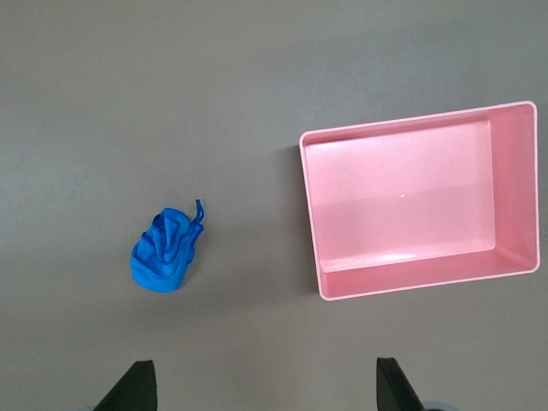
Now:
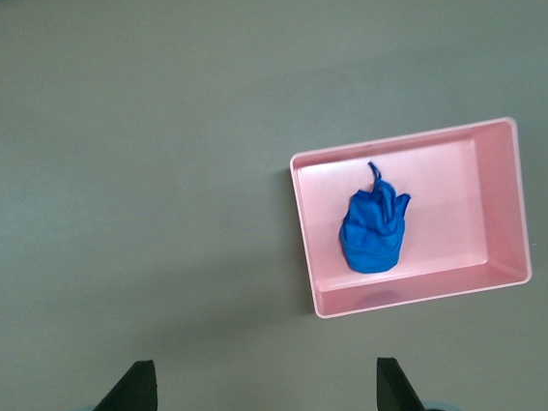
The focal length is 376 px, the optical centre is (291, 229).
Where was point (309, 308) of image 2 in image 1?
[313, 289]
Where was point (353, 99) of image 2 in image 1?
[367, 74]
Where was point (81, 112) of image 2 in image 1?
[82, 78]
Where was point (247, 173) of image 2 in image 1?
[254, 149]
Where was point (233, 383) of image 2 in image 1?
[233, 359]
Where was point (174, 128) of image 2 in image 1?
[179, 98]
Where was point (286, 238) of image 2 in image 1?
[292, 217]
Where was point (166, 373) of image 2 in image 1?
[167, 347]
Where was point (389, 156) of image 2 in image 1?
[402, 136]
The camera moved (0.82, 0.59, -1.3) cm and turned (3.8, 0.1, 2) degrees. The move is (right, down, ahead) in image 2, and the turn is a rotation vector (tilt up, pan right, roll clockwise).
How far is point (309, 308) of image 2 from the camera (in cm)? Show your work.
Same point in image 1: (313, 289)
Lens distortion: small
Without the rotation = (313, 289) rotated by (-3.8, -0.1, -2) degrees = (315, 314)
Disparity in x = 315 - 309 = 6 px, too small to triangulate
Depth by eye ≈ 64.5 cm
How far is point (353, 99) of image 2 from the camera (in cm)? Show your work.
Same point in image 1: (367, 74)
Lens distortion: small
Without the rotation = (367, 74) rotated by (-3.8, -0.1, -2) degrees = (360, 100)
Disparity in x = 360 - 353 = 7 px, too small to triangulate
Depth by eye ≈ 60.5 cm
